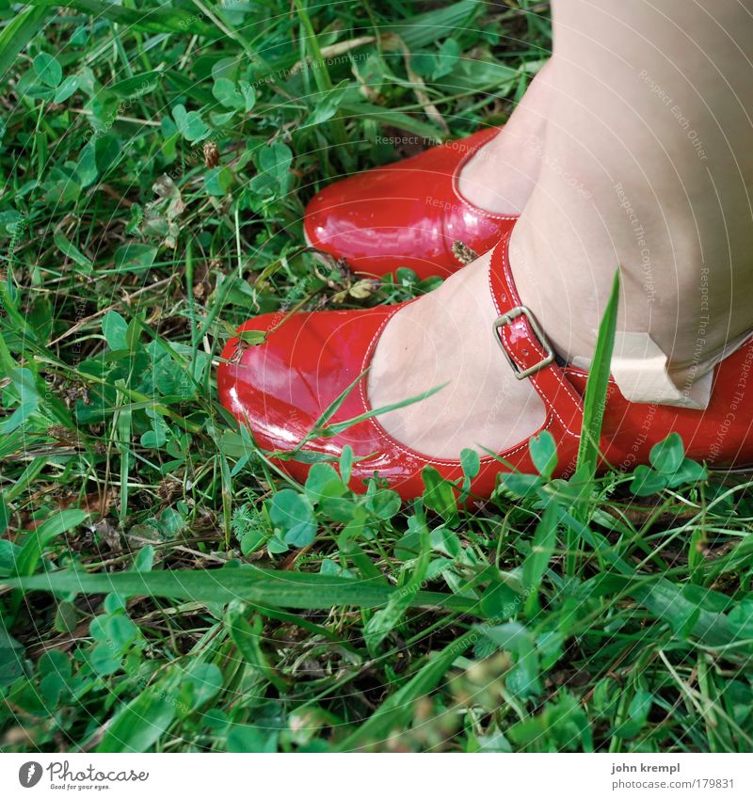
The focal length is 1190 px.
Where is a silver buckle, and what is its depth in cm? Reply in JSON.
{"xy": [538, 335], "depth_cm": 45.9}
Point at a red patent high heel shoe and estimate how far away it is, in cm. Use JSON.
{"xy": [405, 215], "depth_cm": 56.8}
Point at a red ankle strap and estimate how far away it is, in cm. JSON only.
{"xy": [530, 344], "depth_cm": 46.0}
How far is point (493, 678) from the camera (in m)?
0.434
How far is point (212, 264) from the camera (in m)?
0.570
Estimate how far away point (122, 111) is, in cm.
59.5
